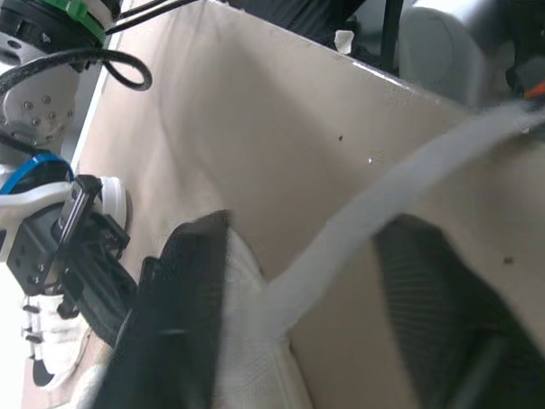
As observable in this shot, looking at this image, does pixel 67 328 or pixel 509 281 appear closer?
pixel 509 281

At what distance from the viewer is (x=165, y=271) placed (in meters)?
0.068

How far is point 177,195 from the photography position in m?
0.252

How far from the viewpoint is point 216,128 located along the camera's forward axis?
0.227 metres

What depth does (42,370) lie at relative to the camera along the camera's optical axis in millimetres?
359

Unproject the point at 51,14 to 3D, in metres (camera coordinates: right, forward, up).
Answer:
(-0.141, 0.224, 0.121)

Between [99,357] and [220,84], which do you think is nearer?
[220,84]

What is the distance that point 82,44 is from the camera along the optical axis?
0.802 ft

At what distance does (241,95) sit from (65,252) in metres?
0.140

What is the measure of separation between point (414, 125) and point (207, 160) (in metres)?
0.144

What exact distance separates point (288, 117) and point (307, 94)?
0.014 m

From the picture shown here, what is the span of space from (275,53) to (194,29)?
147mm

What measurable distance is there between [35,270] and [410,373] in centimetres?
21.5

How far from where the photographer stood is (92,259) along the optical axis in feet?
0.694

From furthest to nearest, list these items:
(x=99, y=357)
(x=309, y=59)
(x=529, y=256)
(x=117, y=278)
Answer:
(x=99, y=357) > (x=117, y=278) > (x=309, y=59) > (x=529, y=256)

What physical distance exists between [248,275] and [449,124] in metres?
0.099

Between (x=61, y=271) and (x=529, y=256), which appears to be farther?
(x=61, y=271)

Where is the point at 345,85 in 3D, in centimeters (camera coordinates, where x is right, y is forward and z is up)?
(2.9, 14.0, 4.7)

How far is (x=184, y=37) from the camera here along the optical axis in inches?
12.41

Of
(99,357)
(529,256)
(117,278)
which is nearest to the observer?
(529,256)

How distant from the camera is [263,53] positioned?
0.653ft

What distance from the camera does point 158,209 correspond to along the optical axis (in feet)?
0.908

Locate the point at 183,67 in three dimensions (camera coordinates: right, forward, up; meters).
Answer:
(-0.076, 0.302, 0.117)
